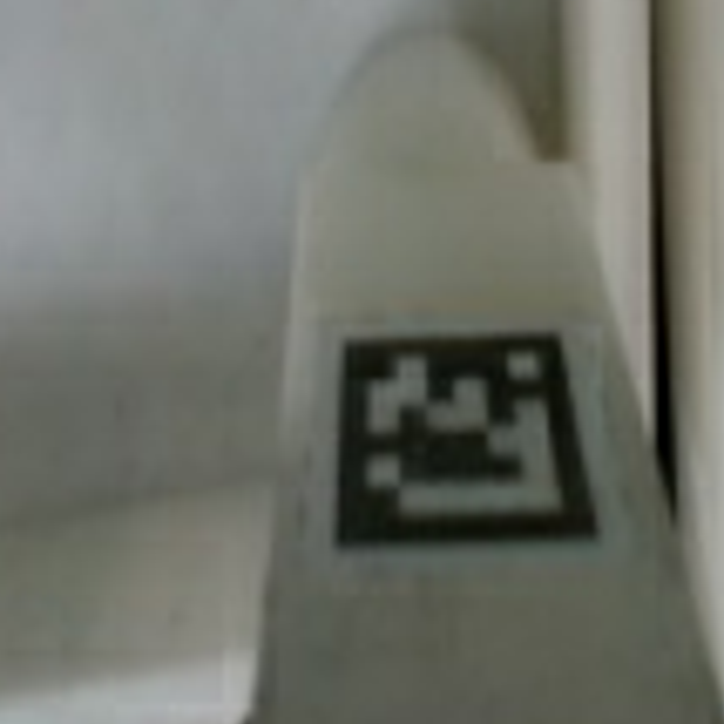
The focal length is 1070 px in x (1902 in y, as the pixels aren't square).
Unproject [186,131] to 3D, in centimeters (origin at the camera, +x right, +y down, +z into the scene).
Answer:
(-2.4, -1.8, 14.6)

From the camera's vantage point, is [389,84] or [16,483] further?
[16,483]

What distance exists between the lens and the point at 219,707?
0.13 metres

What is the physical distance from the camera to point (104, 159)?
14.7cm

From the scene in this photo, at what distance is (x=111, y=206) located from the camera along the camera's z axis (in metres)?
0.15

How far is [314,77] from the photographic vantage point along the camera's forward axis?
0.14 m

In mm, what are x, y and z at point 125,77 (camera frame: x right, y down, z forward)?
(-32, -22, 144)

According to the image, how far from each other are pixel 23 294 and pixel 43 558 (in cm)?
2.1

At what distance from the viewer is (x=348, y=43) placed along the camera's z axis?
0.467ft

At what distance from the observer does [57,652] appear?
5.16 inches

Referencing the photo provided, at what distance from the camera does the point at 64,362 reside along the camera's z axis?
0.508 feet

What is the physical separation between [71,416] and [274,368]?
3.0cm

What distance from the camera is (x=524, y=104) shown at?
5.66 inches

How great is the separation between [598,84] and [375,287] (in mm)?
42

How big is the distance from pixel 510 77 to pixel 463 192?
0.139 feet

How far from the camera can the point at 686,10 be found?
0.12 metres

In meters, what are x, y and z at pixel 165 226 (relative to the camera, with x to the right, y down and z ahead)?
(-0.027, -0.011, 0.150)

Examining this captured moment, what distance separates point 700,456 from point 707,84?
2.8 centimetres

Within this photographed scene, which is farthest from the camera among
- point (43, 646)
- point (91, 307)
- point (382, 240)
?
point (91, 307)

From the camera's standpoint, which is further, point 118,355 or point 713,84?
point 118,355

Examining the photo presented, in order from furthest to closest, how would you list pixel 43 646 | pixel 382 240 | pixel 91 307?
pixel 91 307
pixel 43 646
pixel 382 240

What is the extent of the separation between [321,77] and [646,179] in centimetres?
4.4

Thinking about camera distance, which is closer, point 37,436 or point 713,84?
point 713,84
